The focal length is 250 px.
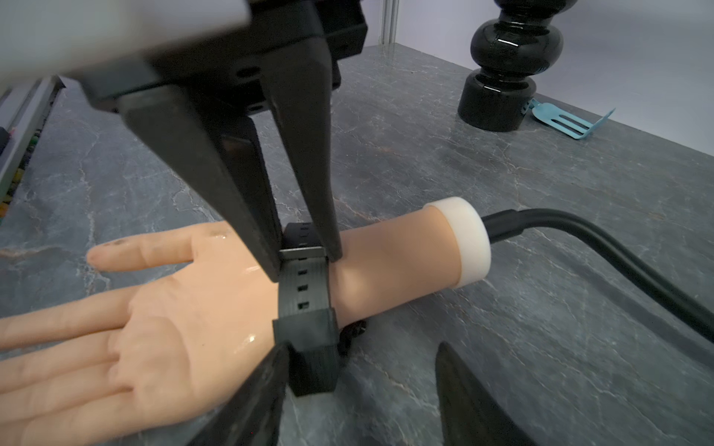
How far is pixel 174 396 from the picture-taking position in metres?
0.101

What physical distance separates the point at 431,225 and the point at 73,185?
0.331 meters

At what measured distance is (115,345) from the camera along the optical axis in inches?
4.43

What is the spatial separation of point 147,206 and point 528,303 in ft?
1.033

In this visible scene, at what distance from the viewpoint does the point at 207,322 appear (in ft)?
0.369

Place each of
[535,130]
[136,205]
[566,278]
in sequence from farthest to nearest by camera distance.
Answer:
[535,130]
[136,205]
[566,278]

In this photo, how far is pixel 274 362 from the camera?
82mm

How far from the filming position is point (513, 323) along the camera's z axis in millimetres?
160

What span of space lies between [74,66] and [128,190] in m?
0.248

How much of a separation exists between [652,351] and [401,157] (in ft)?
0.774

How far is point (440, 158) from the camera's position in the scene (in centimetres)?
29.1

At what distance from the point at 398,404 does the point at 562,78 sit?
541mm

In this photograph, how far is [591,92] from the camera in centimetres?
40.2

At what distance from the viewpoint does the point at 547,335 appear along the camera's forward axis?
0.156 metres

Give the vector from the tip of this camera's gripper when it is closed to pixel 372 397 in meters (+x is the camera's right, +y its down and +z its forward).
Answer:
(0.006, 0.037, 0.036)

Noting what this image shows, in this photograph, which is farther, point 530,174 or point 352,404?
point 530,174

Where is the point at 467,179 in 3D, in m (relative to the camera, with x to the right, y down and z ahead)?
(0.114, -0.037, 0.263)

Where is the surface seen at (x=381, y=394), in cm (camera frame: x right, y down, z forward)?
(1.2, 8.7, 13.2)

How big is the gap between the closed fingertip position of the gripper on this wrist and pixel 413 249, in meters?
0.050

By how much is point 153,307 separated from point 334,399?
9.8cm

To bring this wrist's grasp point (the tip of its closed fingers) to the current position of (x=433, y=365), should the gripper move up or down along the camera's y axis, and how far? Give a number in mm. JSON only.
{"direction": "down", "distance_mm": 28}

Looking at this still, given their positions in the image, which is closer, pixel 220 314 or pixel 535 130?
pixel 220 314

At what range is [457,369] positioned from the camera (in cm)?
7.8

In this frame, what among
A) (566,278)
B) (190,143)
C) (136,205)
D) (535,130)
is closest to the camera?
(190,143)

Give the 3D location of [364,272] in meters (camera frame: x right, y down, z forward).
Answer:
(0.003, 0.024, 0.115)

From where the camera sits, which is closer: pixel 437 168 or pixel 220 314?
pixel 220 314

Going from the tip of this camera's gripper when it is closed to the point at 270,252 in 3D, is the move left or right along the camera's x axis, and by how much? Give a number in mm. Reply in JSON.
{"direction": "left", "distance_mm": 35}
